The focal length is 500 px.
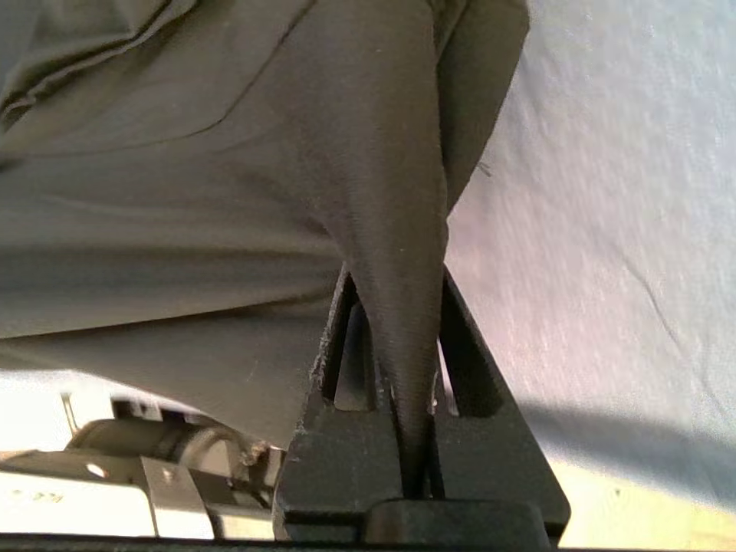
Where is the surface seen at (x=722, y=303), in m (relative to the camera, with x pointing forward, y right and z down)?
(0.178, 0.125, 0.010)

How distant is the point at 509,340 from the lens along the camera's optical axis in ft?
0.680

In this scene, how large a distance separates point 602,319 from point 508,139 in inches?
3.06

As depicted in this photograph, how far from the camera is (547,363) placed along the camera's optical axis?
0.677ft

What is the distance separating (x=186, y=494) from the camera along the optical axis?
39.3 centimetres

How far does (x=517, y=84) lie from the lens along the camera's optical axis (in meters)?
0.172

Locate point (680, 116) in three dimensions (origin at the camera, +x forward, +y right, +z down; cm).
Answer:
(16.2, 10.1, -5.2)

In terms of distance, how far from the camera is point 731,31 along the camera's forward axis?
0.152 m

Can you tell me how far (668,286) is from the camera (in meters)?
0.180

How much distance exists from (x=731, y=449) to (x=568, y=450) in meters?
0.060

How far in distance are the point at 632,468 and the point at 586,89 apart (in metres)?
0.160

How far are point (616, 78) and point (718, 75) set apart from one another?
29 mm

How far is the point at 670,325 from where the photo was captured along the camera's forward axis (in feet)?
0.609

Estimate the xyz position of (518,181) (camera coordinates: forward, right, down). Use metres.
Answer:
(0.181, 0.054, -0.034)

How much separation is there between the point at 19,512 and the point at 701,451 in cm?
47.0

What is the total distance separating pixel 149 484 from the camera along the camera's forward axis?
395 millimetres

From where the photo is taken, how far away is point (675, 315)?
18.4 cm

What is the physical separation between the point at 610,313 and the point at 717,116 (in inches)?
2.92
